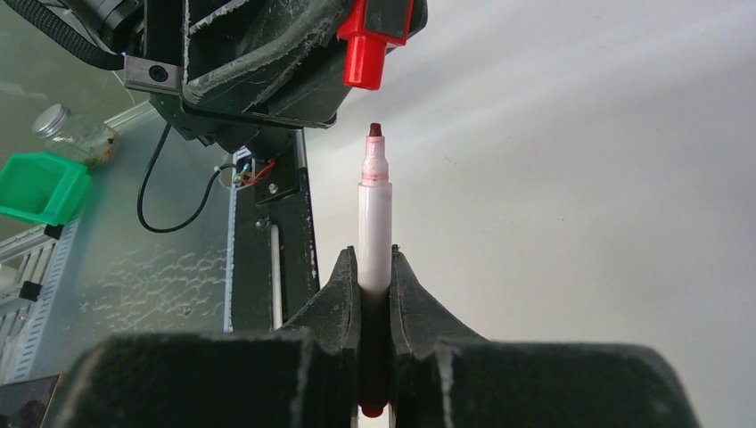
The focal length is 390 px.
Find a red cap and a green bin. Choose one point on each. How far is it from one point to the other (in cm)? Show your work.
Red cap: pixel (368, 42), depth ≈ 8.5 cm
Green bin: pixel (45, 180), depth ≈ 74.7 cm
Gap in the image plane ≈ 65.7 cm
Depth gap = 74.7 - 8.5 = 66.2 cm
Straight-line distance = √(gap in the image plane² + depth gap²) = √(65.7² + 66.2²) = 93.3 cm
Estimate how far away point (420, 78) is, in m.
0.58
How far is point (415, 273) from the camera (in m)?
0.42
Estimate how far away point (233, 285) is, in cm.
49.4
